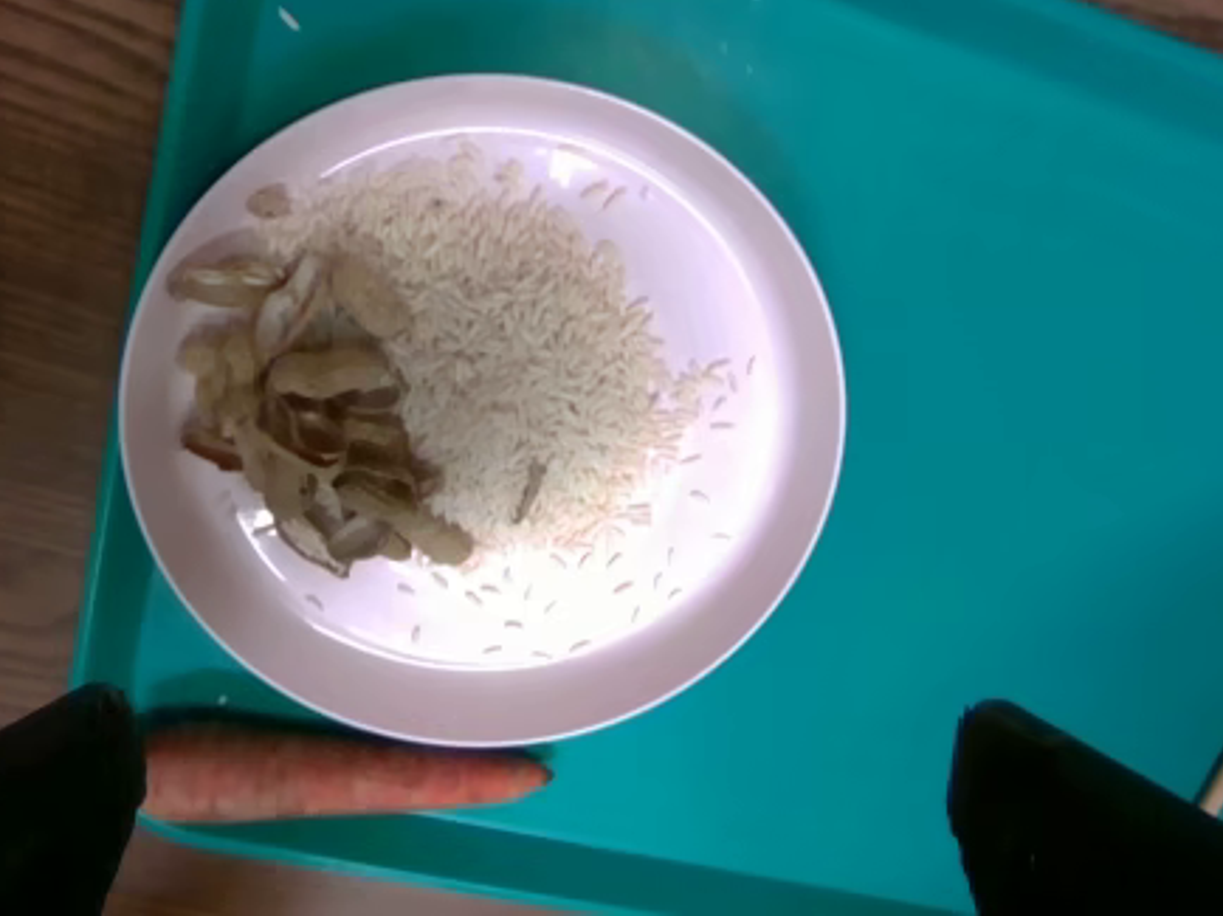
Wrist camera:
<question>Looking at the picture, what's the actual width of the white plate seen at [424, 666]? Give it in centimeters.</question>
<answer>18.4 cm</answer>
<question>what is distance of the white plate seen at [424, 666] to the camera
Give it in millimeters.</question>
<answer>276 mm</answer>
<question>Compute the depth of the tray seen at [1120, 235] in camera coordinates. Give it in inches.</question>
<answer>9.9 in</answer>
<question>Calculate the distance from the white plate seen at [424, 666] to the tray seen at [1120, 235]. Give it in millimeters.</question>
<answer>234 mm</answer>
